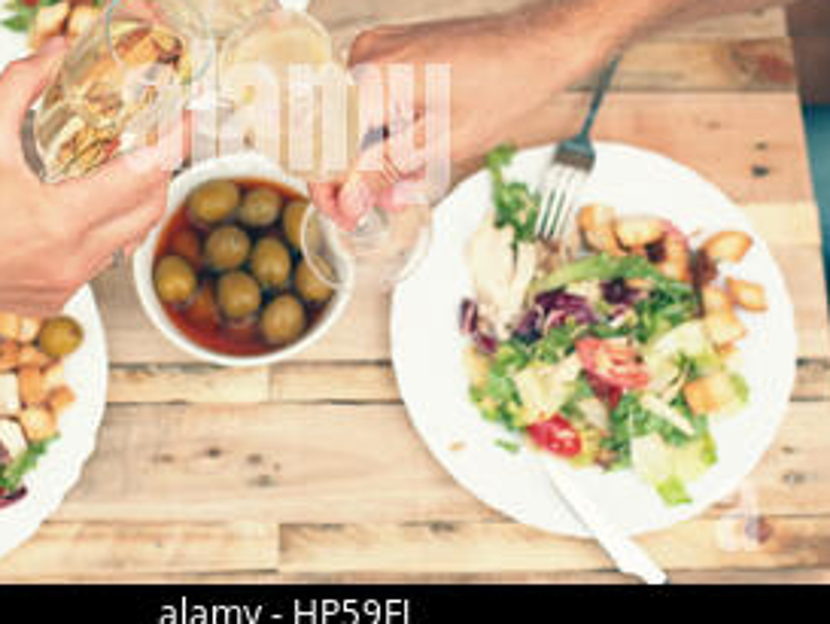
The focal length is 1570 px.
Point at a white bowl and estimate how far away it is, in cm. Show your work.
Position in the image: (150, 245)
Opposite edges: (202, 162), (244, 366)
Apparent span = √((244 − 202)² + (366 − 162)²) = 208 px
Physical span ≈ 13.2 cm
Depth = focal length × physical span ÷ apparent span = 1570 × 13.2 ÷ 208 = 99.6 cm
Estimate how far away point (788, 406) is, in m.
1.008
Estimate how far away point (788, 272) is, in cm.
103.0
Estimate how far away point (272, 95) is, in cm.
99.8
